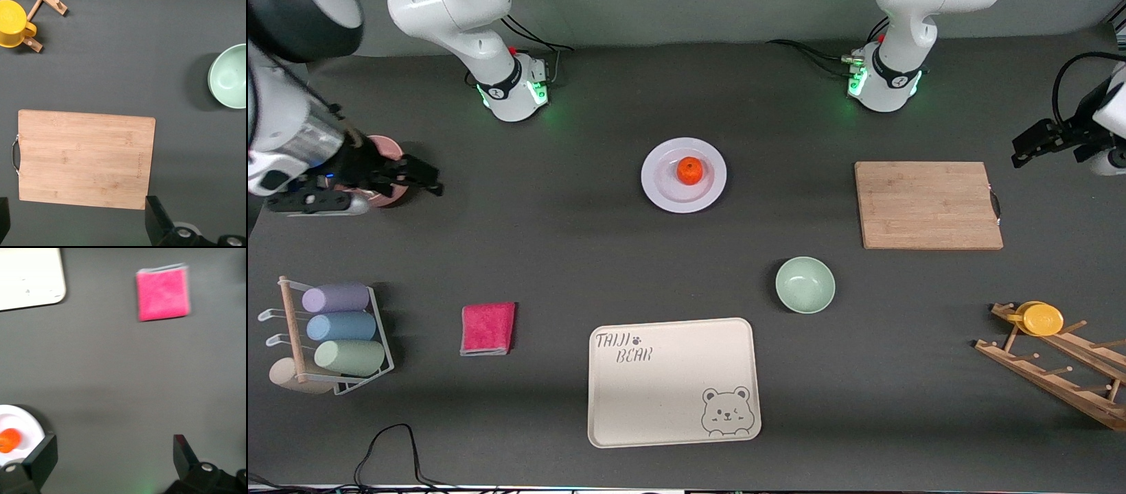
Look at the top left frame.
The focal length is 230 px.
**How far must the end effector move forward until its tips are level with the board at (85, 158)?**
16.2in ahead.

